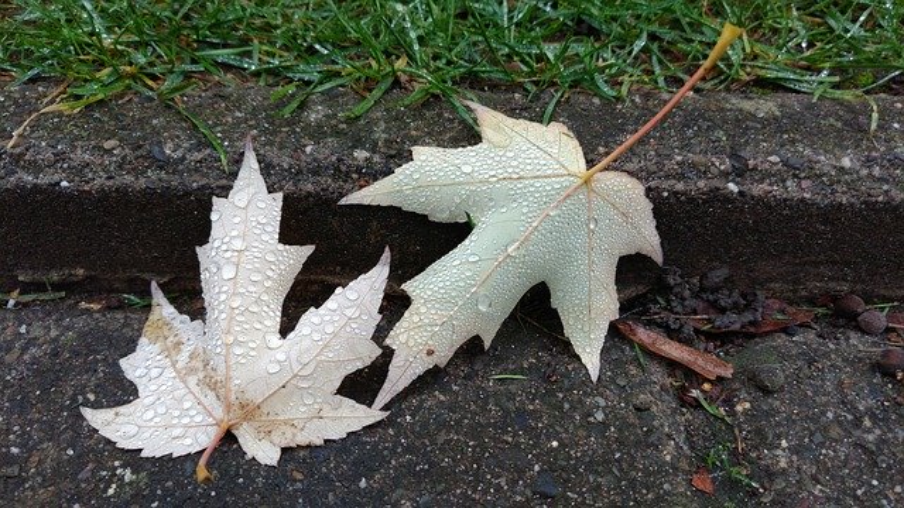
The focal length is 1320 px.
Measured side to side, is the maple leaf at column 246, row 346 larger than 4 centimeters? Answer: Yep
So how far away from us is the maple leaf at column 246, row 346 in this picture, in cm? Answer: 38.6 centimeters
